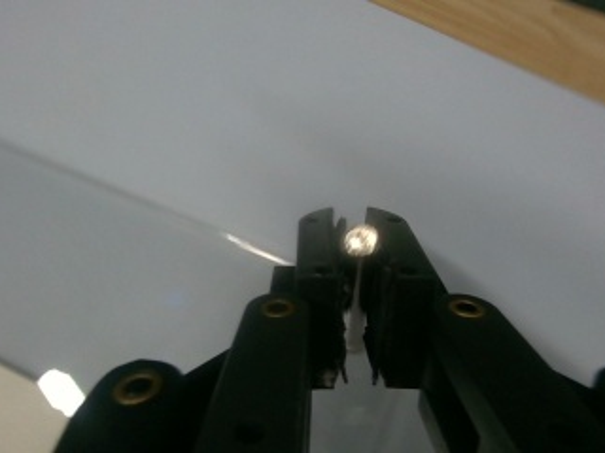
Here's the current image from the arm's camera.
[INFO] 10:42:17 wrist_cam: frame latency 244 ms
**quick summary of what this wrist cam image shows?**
A black two-finger gripper with brass-colored ringed holes is nearly closed in front of a plain pale grey-white surface, with a shiny bright spot between the fingertips and a strip of light wood at the top right.

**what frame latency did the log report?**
244 ms

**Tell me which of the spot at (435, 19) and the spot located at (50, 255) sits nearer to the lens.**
The spot located at (50, 255).

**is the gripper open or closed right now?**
Nearly closed, small gap left

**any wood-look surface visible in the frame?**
Yes, top right corner

